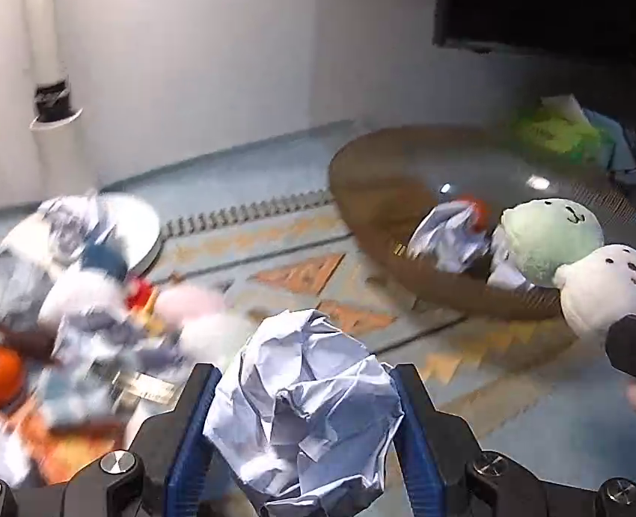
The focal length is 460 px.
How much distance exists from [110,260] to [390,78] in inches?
15.75

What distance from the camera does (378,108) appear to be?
21.66 inches

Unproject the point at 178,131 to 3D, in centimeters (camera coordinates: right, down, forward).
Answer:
(-14.7, -13.5, 45.9)

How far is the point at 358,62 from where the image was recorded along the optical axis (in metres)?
0.50

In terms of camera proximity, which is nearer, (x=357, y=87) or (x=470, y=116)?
(x=357, y=87)

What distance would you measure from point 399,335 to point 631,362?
7.69 inches

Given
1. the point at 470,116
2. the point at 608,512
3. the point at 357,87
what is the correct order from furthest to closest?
the point at 470,116 > the point at 357,87 > the point at 608,512

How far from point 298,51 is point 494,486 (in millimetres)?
480

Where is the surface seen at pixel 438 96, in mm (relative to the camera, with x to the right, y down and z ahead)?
(162, -216, 577)

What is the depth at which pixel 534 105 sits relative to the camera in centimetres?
65.7

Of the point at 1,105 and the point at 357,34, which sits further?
the point at 357,34

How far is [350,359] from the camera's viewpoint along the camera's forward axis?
0.366 ft

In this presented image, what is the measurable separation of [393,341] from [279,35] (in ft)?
1.10

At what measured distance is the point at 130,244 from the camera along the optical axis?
0.36 metres

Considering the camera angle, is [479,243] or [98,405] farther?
[479,243]

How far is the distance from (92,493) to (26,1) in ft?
1.20

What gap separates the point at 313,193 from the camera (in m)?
0.48

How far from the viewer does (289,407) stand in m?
0.10

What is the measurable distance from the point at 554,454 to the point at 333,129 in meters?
0.43

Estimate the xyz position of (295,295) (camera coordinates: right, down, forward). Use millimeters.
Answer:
(-17, 28, 346)

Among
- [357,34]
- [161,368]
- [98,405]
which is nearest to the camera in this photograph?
[98,405]

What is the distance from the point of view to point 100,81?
15.42 inches

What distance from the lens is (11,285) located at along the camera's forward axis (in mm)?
251
